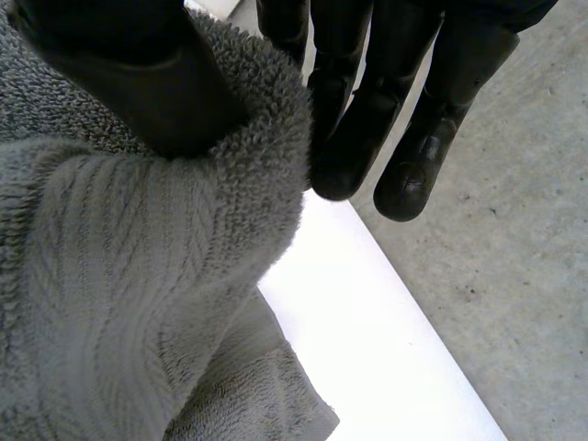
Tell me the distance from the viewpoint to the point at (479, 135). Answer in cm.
52.5 cm.

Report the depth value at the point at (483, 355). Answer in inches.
19.7 in.

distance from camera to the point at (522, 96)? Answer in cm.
49.6 cm.

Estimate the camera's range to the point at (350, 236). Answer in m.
0.533 m.

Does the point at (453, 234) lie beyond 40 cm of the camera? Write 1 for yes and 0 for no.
1

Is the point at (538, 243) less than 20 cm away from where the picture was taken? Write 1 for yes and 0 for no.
0

